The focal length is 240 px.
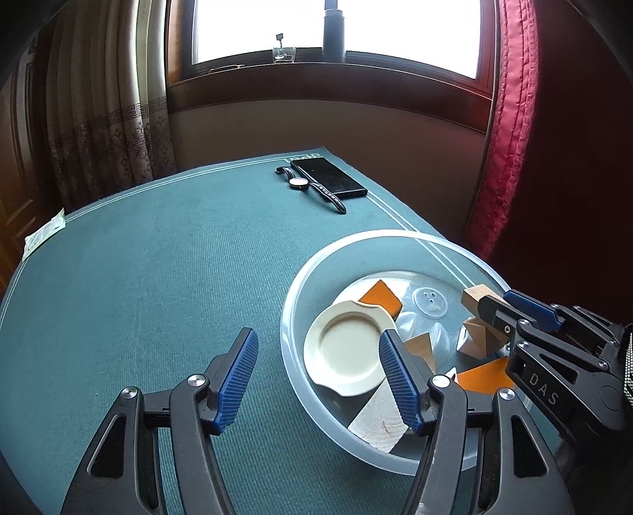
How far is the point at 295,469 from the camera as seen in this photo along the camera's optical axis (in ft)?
0.38

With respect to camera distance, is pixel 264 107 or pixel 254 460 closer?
pixel 254 460

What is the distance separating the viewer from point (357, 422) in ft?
0.37

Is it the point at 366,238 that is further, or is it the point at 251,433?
the point at 366,238

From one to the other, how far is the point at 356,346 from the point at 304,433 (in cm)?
7.1

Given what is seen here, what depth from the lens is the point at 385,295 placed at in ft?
0.59

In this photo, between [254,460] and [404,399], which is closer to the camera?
[404,399]

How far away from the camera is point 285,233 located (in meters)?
0.29

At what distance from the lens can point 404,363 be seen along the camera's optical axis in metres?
0.08

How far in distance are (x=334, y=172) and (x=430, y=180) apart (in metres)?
0.39

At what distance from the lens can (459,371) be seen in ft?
0.54

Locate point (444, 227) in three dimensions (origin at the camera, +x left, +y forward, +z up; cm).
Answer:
(-42.2, 72.3, 13.5)

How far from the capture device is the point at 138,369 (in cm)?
15.0

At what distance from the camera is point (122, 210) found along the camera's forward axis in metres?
0.32

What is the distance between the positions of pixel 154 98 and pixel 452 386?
0.97m

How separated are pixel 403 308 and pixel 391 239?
0.234 feet

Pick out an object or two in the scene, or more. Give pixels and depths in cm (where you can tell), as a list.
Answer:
- brown wooden block [475,295]: 15.4 cm
- black phone [328,176]: 39.5 cm
- red curtain [510,139]
- wristwatch [298,183]: 37.5 cm
- clear plastic bowl [356,243]
- cream round dish [348,348]: 15.8 cm

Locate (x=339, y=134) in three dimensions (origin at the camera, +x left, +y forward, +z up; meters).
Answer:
(-0.062, 0.611, 0.379)
